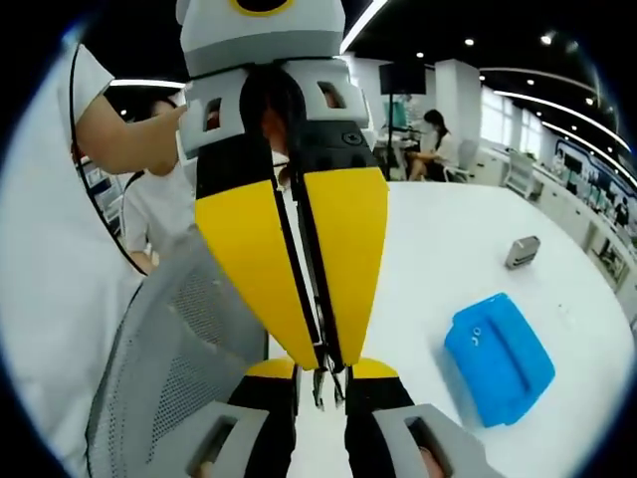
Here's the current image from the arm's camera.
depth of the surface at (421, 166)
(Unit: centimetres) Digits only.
181.5
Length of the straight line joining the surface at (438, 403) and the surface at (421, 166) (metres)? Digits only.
2.150
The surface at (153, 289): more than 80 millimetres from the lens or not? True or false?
True.
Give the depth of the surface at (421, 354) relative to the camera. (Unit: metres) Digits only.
0.234
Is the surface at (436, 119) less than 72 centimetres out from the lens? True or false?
False.
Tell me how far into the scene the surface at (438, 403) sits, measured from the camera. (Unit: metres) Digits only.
0.175
